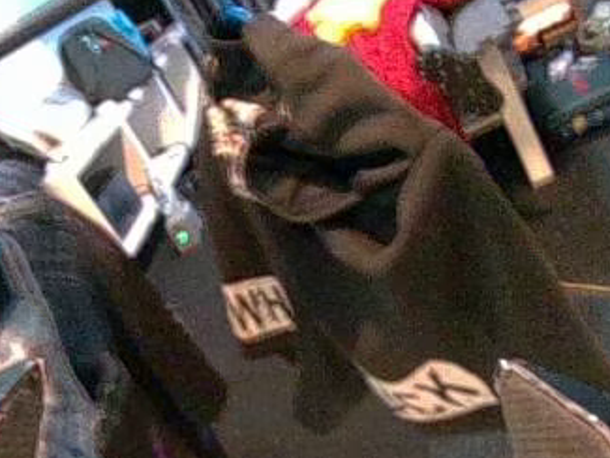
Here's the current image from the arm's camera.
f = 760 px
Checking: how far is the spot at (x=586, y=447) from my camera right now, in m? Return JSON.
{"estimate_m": 0.091}
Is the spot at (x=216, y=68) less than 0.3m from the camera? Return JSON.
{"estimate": false}
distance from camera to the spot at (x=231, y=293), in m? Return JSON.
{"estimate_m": 0.562}
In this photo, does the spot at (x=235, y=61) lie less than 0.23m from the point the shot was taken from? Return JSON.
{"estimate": false}
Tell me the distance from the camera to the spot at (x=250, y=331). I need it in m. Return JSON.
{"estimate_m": 0.578}
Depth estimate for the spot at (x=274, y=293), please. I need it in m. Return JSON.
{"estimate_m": 0.548}
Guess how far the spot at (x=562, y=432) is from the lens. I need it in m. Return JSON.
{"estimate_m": 0.098}
